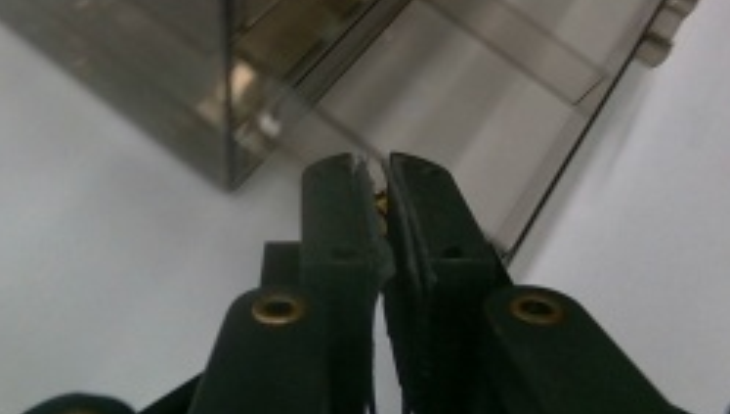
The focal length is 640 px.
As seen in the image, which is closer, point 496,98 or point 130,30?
point 130,30

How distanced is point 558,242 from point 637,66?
3.53 inches

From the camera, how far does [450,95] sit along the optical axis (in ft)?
0.771

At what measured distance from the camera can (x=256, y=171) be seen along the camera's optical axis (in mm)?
207

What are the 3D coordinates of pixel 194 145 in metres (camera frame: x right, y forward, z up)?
(-0.051, 0.186, 0.018)

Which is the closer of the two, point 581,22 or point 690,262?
point 690,262

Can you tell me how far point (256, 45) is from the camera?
14.4 centimetres

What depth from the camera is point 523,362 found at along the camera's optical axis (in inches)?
2.60

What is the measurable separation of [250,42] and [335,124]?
82mm

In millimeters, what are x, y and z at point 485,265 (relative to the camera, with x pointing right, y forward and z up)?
(14, 80, -7)

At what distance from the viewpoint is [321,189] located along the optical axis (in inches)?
3.81

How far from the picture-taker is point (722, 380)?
215 millimetres

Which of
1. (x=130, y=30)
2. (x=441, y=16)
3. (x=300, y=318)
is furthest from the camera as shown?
(x=441, y=16)

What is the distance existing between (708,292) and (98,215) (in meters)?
0.202

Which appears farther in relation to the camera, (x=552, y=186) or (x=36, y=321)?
(x=552, y=186)

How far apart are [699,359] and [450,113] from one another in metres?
0.113

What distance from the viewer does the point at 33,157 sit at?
19.3cm

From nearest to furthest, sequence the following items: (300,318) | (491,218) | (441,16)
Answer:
1. (300,318)
2. (491,218)
3. (441,16)

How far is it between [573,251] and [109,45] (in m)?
0.161

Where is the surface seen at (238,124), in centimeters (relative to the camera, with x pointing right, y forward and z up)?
(-3.4, 16.5, 2.2)

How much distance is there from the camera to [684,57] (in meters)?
0.268

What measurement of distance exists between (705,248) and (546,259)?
0.060m

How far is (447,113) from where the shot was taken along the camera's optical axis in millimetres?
232
